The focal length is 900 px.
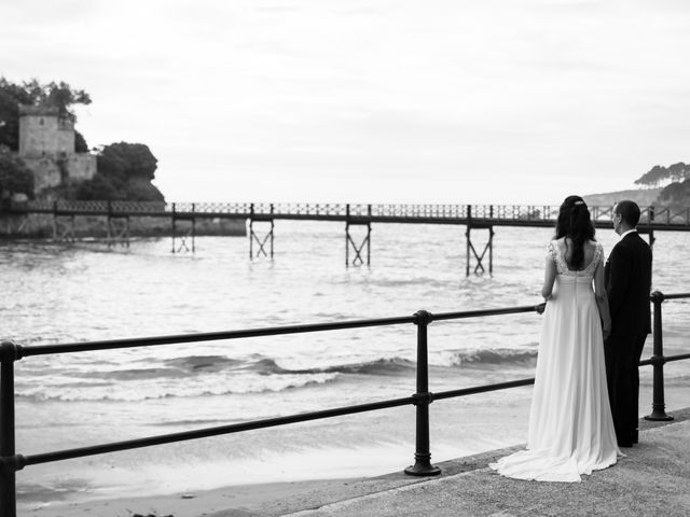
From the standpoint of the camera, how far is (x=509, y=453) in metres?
5.75

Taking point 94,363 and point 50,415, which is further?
point 94,363

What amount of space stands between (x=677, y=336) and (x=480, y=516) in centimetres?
2179

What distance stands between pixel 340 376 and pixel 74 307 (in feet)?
76.2

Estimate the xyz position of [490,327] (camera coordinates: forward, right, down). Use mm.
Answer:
(27266, 4416, 2118)

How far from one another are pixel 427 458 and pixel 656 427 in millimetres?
2196

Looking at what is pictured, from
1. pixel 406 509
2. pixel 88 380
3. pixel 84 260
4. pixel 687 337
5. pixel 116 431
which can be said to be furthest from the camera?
pixel 84 260

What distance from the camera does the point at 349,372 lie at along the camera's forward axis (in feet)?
59.8

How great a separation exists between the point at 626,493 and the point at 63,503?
17.9ft

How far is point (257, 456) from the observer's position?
9.91 m

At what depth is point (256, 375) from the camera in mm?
18062

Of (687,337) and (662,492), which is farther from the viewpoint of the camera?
(687,337)

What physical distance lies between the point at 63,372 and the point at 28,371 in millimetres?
761

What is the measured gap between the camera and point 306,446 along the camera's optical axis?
34.0 feet

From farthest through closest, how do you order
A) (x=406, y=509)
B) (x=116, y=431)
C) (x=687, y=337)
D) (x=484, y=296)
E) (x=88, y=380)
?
(x=484, y=296)
(x=687, y=337)
(x=88, y=380)
(x=116, y=431)
(x=406, y=509)

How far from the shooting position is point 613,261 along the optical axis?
5895 millimetres

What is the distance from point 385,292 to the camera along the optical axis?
4975cm

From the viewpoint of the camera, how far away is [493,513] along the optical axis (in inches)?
175

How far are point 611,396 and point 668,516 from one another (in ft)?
5.24

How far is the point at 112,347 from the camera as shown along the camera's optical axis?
4301 millimetres

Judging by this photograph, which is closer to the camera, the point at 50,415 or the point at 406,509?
the point at 406,509

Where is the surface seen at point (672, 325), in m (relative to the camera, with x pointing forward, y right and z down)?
(27.66, 10.11, 2.08)

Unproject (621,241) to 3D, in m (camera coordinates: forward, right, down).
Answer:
(5.86, 1.81, -0.11)
